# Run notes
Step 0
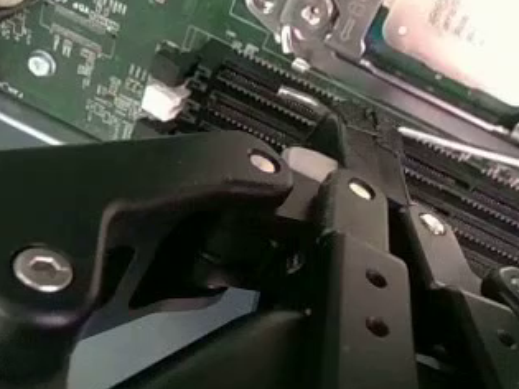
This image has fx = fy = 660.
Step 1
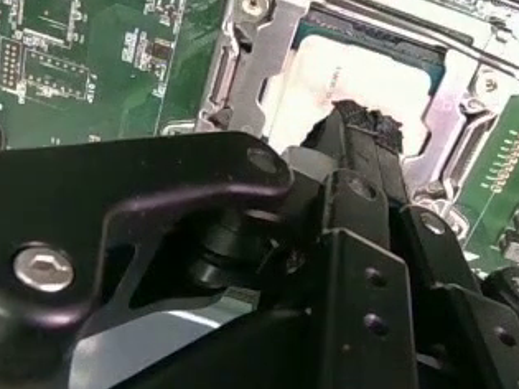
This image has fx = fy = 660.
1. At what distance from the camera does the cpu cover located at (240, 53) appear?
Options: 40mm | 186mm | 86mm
186mm
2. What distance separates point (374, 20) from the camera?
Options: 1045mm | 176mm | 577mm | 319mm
176mm
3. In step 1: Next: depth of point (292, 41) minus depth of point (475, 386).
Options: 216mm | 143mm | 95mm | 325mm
95mm
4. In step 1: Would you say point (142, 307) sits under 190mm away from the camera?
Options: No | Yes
Yes
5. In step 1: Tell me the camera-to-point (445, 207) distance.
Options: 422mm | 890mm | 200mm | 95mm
200mm
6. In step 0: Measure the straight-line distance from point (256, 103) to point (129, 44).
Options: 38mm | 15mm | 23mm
38mm
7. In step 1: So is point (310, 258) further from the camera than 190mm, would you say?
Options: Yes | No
No
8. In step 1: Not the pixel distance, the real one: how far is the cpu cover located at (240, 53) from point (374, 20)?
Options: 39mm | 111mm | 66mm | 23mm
39mm
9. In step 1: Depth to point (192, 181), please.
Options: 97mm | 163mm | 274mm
97mm
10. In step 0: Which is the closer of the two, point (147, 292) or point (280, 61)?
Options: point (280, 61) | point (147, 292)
point (147, 292)
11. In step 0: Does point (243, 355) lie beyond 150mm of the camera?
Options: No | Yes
No
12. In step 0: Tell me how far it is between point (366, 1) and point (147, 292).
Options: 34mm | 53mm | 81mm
81mm
